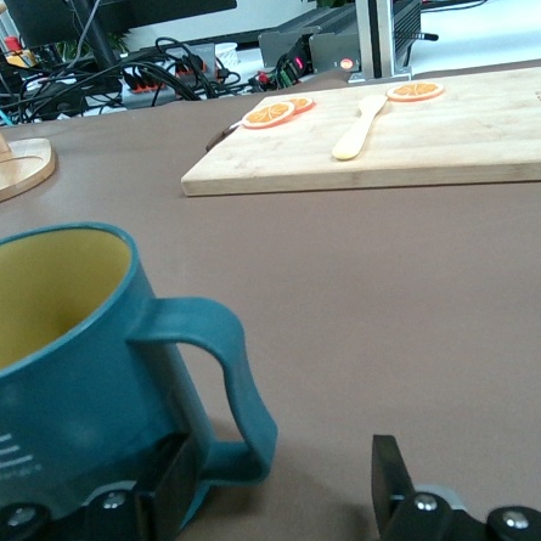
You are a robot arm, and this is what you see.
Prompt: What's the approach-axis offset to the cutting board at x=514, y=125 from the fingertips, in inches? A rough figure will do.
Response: 9 in along the approach axis.

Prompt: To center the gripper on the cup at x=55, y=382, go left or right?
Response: Confirmed: left.

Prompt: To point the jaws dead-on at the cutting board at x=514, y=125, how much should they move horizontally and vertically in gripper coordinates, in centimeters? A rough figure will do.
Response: Go 18 cm right and 18 cm up.

